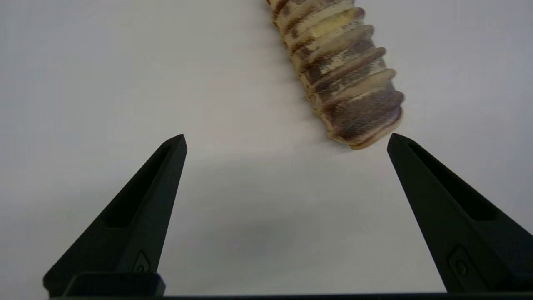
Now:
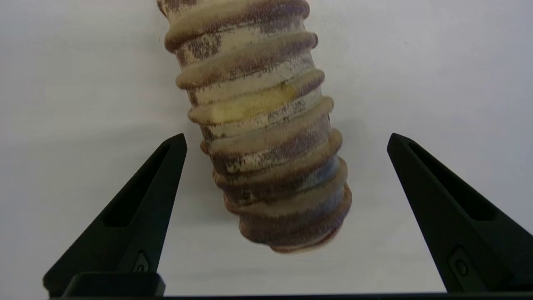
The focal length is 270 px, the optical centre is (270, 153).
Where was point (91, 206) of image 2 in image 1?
[217, 149]
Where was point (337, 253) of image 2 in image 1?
hidden
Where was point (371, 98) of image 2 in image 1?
[391, 48]
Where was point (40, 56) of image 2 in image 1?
[191, 47]
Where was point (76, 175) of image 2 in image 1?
[208, 125]
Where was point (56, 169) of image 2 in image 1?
[194, 122]
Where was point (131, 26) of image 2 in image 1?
[243, 24]
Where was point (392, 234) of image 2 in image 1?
[443, 150]
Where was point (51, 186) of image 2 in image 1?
[189, 136]
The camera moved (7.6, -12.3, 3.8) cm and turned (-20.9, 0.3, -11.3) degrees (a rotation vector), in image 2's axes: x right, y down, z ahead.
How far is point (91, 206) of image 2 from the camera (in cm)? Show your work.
In image 1: (217, 149)
Lens distortion: small
Corrected for the turn = (217, 149) rotated by (20.9, -0.3, 11.3) degrees = (223, 34)
Shift in y = 34 - 206 = -172 px
Pixels from centre = 34 - 153 = -119 px
Depth = (focal length * move down - pixels from centre * move ahead) / shift = (270 * (-12.3) - (-119) * 3.8) / (-172) = (-3321 - (-452.2)) / (-172) = -2868.8 / (-172) = 16.7 cm
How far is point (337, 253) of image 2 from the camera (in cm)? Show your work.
In image 1: hidden, so can't triangulate
Depth by eye: about 20.4 cm
